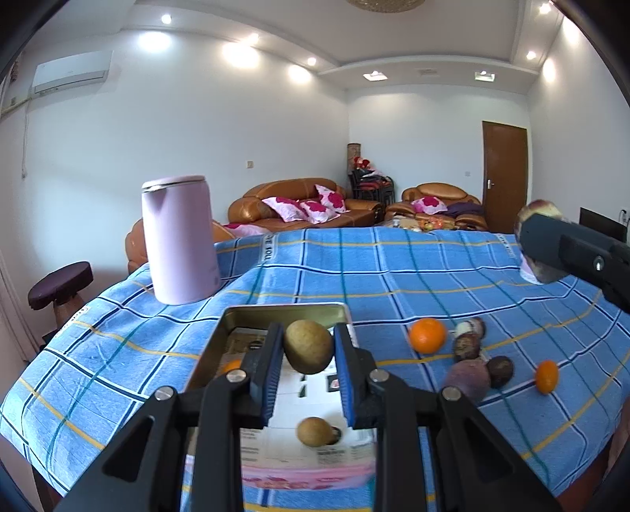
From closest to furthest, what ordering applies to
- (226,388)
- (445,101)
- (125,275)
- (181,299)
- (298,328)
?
(226,388) < (298,328) < (181,299) < (125,275) < (445,101)

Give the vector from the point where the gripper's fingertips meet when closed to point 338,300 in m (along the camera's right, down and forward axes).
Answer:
(0.048, 0.014, 0.244)

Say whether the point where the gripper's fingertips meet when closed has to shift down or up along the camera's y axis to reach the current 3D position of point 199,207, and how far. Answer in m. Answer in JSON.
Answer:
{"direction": "up", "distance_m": 0.138}

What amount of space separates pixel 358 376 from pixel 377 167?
4662 mm

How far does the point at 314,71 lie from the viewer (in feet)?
9.938

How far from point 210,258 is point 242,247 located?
0.394 feet

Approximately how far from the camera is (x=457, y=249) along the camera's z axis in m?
0.480

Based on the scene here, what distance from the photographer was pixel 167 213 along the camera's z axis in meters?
0.323

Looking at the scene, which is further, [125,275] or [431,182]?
[431,182]

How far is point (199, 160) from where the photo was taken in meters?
2.079

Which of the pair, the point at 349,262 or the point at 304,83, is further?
the point at 304,83

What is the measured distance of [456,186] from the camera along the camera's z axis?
3397mm

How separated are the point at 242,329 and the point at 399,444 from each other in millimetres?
275

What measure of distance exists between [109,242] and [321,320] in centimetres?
211.5

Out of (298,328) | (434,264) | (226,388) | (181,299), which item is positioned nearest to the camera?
(226,388)

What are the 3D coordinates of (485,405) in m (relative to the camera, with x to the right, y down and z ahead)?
(0.175, 0.134, 0.160)

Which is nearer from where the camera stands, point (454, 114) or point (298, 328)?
point (298, 328)

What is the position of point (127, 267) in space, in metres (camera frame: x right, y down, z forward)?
(-1.467, -0.015, 1.561)

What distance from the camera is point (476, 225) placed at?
8.628 ft

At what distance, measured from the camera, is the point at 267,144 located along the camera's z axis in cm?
274.3

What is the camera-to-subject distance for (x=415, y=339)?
245mm

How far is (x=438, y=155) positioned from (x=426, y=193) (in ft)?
2.698

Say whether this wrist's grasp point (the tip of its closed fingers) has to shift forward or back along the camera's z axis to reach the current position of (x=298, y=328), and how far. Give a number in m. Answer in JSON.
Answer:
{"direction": "back", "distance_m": 0.021}

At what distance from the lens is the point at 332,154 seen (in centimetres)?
386.0

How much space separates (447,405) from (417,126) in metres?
4.665

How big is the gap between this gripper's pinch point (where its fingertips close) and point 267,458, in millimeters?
120

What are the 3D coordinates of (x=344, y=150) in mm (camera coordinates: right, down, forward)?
(697, -2253, 4141)
